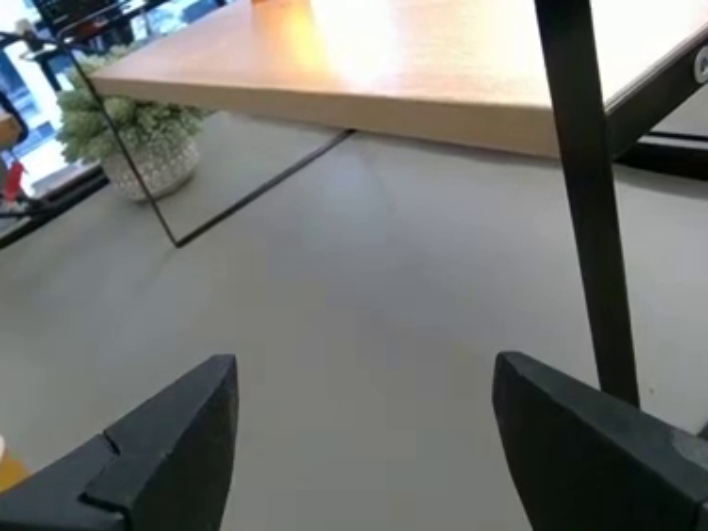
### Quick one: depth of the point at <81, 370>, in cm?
Roughly 40 centimeters from the viewpoint.

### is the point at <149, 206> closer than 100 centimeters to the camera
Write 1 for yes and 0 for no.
1

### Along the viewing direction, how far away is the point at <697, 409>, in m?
Close to 0.23 meters.

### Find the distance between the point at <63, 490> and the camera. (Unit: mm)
The point at <63, 490> sits about 59 millimeters away.

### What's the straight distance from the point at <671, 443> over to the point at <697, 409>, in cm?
Looks like 18 centimeters.

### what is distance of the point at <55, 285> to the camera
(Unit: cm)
Around 53 centimeters.

